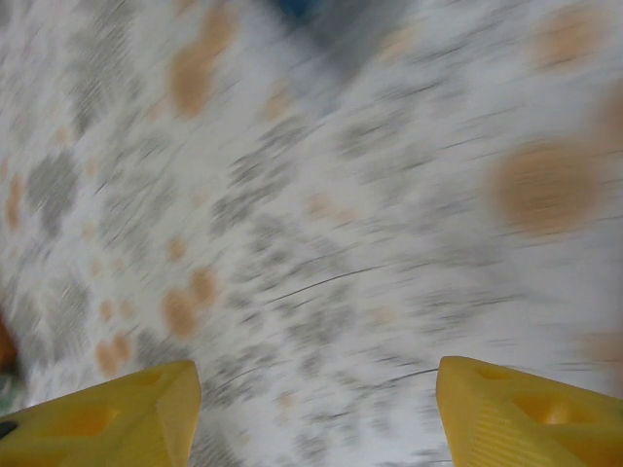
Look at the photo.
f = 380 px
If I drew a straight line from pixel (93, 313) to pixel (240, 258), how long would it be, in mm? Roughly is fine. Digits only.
227

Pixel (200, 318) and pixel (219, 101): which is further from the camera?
pixel (200, 318)

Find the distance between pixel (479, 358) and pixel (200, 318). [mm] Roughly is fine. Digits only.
196

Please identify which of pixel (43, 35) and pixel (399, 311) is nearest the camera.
pixel (399, 311)

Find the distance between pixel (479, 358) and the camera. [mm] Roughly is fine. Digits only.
173

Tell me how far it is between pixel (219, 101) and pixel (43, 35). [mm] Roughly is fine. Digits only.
251

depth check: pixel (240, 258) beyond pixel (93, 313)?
no

